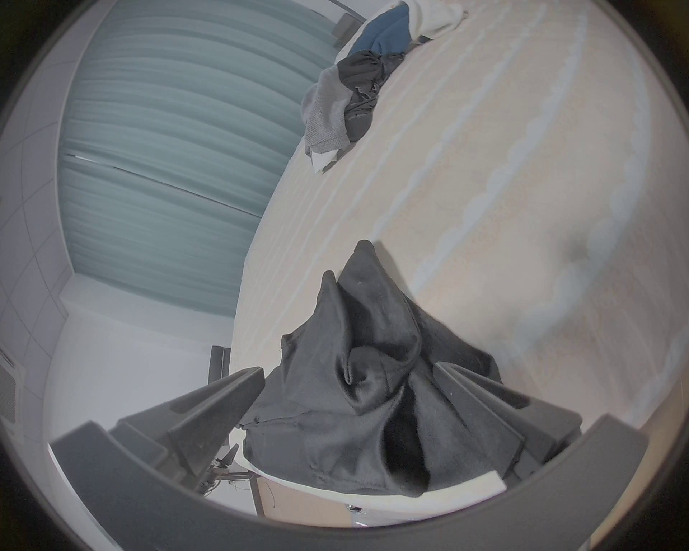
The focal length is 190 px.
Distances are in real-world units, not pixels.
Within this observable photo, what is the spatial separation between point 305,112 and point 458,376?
0.50 metres

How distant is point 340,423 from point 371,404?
0.05 meters

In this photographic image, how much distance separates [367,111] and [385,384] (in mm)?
419

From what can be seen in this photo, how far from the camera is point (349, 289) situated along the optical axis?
0.594 feet

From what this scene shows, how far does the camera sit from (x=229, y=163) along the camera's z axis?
118.2 cm

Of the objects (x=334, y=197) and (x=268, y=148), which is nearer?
(x=334, y=197)

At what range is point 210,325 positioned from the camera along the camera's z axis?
2.14 meters

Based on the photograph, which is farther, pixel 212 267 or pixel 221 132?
pixel 212 267

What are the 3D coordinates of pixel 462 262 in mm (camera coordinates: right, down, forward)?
(79, -9, 111)

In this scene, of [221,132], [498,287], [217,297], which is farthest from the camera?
[217,297]

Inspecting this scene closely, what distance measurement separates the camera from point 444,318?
11.2 centimetres

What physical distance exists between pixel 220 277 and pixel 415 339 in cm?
235.6

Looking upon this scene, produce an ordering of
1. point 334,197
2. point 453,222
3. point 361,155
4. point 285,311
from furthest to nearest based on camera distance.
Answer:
point 285,311 > point 334,197 > point 361,155 > point 453,222

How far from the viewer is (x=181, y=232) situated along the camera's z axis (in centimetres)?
141.9

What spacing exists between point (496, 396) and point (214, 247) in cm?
214.4

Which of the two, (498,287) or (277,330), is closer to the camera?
(498,287)

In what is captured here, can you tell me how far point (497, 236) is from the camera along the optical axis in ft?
0.31

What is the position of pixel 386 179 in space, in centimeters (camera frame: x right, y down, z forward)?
(5.0, -11.2, 20.1)

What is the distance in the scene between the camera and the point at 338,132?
0.28m

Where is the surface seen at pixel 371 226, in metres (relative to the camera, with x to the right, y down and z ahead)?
(0.031, -0.055, 0.202)

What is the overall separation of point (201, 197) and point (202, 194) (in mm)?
34

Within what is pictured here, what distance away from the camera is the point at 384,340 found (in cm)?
13.4

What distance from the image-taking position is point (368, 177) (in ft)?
0.77
